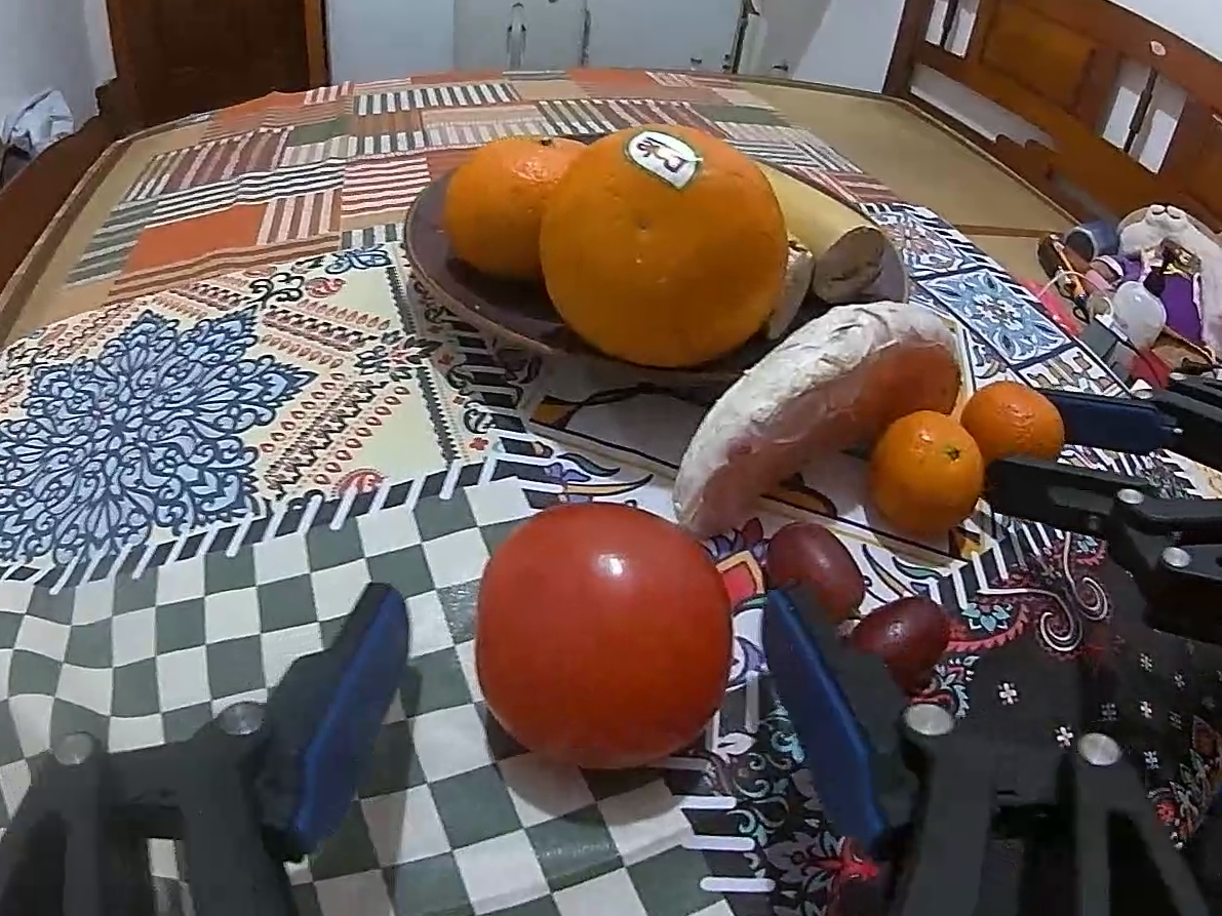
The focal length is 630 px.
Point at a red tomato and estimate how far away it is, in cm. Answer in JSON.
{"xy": [600, 646], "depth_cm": 9.4}
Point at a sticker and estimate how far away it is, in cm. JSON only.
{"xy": [664, 155], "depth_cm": 14.3}
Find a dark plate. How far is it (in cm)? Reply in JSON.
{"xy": [446, 280], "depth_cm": 20.4}
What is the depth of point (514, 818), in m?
0.106
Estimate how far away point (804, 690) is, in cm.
8.8
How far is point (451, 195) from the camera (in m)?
0.198
